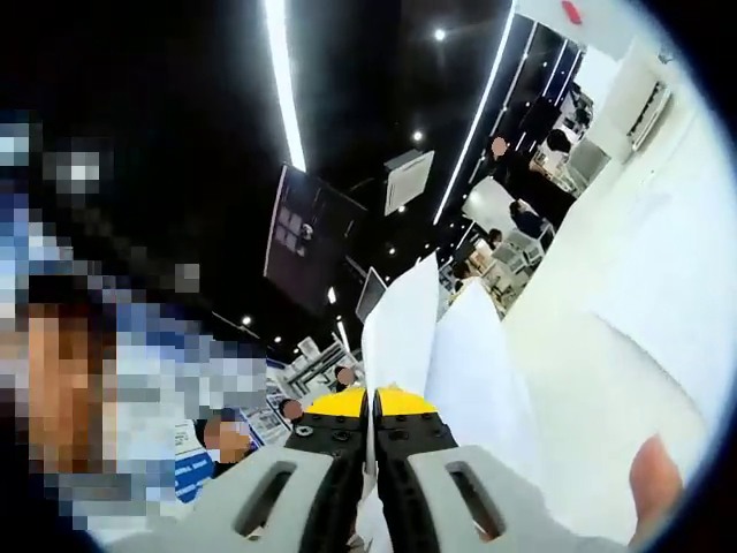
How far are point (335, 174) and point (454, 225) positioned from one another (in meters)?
3.725

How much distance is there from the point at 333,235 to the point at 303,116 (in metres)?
1.885

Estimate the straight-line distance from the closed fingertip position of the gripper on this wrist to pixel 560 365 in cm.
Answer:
21.0

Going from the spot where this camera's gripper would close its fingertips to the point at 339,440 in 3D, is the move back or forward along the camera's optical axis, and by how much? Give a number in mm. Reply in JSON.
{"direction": "back", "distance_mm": 60}

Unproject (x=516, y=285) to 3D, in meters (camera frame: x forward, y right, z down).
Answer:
(3.447, 2.402, 0.089)

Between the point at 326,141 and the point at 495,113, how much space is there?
383.4cm

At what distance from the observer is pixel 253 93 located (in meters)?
1.407

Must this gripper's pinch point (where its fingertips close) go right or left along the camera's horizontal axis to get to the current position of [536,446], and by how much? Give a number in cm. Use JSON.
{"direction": "right", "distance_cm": 12.4}

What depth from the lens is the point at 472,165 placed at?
15.219ft

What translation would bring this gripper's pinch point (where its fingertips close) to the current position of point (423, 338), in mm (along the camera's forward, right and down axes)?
(18, 22, -19)

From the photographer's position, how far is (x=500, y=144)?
1.829 m

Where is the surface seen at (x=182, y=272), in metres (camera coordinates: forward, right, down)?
(2.182, -2.150, -0.083)

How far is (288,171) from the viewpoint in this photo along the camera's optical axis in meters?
0.765

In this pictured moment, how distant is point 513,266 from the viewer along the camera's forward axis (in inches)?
124.86

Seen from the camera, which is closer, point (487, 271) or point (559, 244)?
point (559, 244)

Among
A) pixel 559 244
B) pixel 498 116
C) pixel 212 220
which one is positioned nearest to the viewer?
pixel 559 244

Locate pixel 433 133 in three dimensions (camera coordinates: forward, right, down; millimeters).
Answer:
(3187, 997, -2284)

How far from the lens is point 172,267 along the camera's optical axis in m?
2.026

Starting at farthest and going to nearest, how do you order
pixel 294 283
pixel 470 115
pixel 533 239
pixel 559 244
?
1. pixel 470 115
2. pixel 533 239
3. pixel 294 283
4. pixel 559 244

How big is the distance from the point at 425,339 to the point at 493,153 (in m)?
2.482

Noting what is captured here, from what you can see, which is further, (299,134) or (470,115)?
(470,115)

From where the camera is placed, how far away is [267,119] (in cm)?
169.0

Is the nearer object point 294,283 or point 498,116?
point 294,283

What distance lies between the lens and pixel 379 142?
9.115 feet

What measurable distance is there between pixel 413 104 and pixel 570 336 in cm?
334.3

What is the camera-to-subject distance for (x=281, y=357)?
4.760 meters

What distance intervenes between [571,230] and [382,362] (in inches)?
29.76
